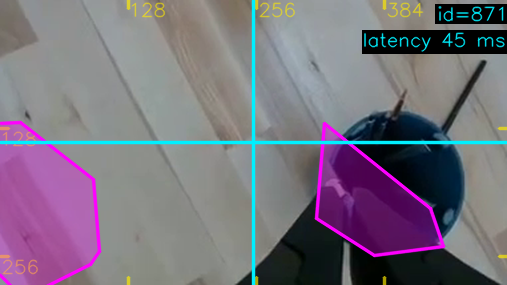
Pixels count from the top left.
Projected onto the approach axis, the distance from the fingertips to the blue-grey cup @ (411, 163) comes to 6 inches.
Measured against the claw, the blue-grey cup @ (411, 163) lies right.
